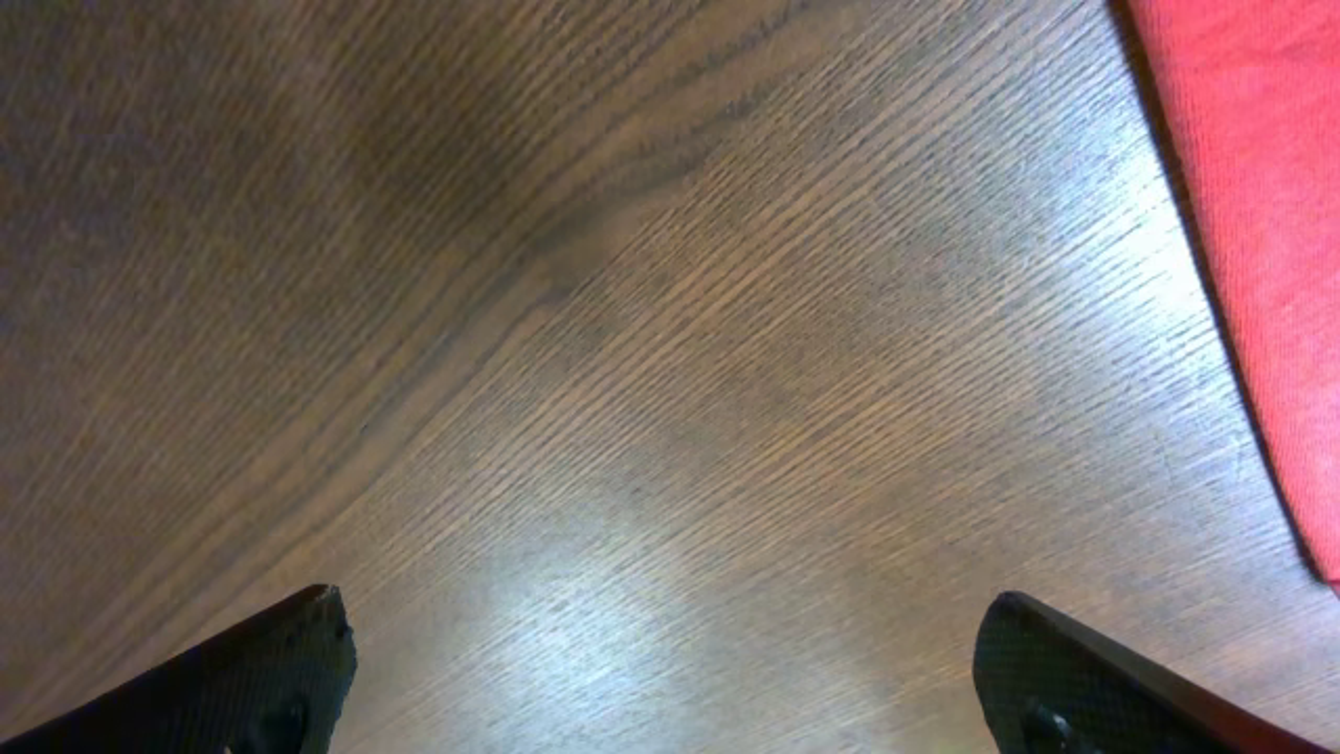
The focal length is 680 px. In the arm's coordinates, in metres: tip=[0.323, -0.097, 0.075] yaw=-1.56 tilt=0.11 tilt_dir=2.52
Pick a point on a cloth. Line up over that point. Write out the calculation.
Cloth: at (1244, 53)
Going straight down, the gripper lands at: (688, 345)
Error right in the image ≈ 0.102 m
Error up in the image ≈ 0.068 m
Image right, in the arm's axes = (cos(yaw), sin(yaw)) = (cos(-1.56), sin(-1.56)) = (0.011, -1.000)
Image up, in the arm's axes = (-sin(yaw), cos(yaw)) = (1.000, 0.011)
Move = error right × image right + error up × image up = 0.102 × (0.011, -1.000) + 0.068 × (1.000, 0.011) = (0.069, -0.101) m
Target = tip + move = (0.323, -0.097) + (0.069, -0.101) = (0.392, -0.198) m
Distance to move = √(0.069² + (-0.101)²) = 0.122 m
Lined up before the move (within 0.02 m)? 0.122 ≥ 0.02, so no
